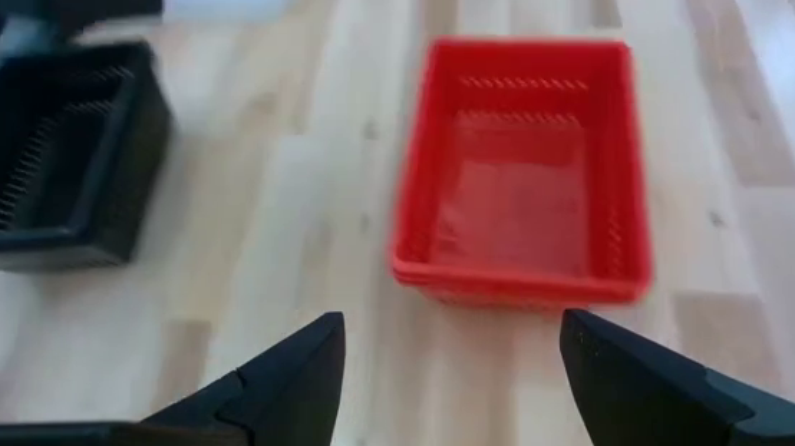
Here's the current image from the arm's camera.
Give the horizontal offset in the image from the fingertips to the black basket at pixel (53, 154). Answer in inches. 11.0 inches left
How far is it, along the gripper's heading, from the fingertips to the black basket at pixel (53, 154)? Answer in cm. ~25.3 centimetres
